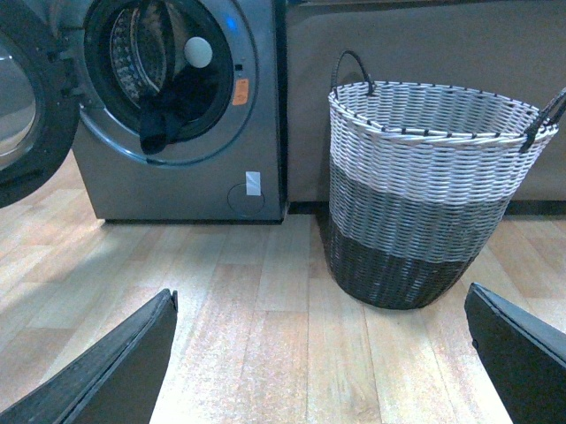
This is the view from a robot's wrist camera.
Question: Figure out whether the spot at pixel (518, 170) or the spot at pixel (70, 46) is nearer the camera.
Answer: The spot at pixel (518, 170)

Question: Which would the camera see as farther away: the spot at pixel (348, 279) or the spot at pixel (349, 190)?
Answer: The spot at pixel (348, 279)

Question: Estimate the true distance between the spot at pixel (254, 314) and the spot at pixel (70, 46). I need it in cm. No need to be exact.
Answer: 76 cm

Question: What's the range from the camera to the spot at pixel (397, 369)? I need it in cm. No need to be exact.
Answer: 68 cm

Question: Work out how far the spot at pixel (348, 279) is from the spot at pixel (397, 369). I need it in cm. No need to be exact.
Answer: 23 cm

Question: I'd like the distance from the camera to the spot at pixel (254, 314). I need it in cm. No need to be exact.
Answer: 82 cm

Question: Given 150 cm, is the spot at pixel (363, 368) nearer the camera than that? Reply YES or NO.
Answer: YES

